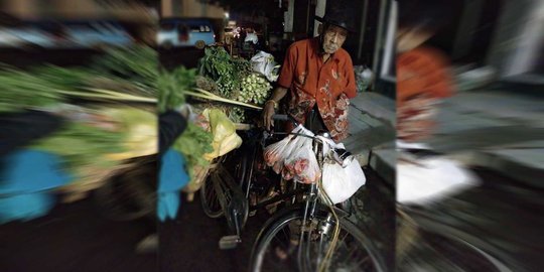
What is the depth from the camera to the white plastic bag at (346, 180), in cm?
134.9
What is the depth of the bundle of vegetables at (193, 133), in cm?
114.6
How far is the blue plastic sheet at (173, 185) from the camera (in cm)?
118.7
